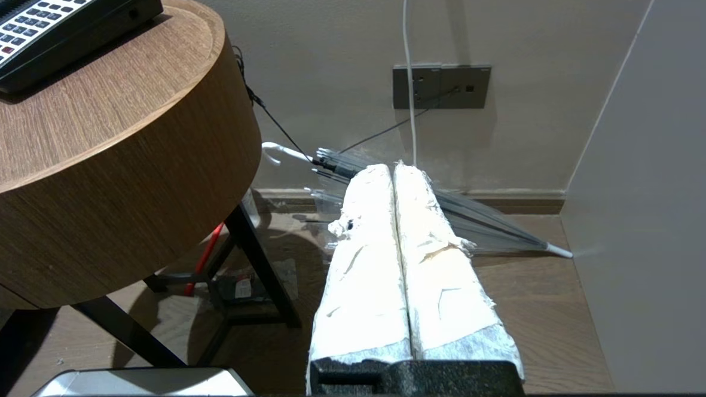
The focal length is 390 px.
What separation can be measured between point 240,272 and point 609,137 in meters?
0.812

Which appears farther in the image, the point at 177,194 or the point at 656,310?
the point at 656,310

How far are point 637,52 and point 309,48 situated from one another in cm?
54.5

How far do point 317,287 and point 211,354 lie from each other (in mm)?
256

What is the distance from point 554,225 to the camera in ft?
3.087

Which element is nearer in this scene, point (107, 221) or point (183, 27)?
point (107, 221)

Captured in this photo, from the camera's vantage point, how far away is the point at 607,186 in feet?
2.369

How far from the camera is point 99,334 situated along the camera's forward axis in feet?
2.769

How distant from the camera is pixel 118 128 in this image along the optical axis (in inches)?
13.36

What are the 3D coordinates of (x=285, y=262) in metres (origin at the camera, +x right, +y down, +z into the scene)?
(-0.165, 0.155, 0.927)

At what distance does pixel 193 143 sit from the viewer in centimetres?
38.3

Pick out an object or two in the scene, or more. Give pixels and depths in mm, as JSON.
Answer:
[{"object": "umbrella", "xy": [484, 221], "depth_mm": 852}]

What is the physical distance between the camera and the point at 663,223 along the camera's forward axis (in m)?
0.562

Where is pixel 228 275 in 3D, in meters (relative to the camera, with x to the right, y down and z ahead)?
(-0.288, 0.177, 0.887)

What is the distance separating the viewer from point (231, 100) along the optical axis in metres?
0.430

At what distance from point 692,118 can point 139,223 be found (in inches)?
26.73

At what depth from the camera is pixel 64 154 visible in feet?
1.028

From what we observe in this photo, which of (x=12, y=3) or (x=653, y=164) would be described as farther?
(x=653, y=164)
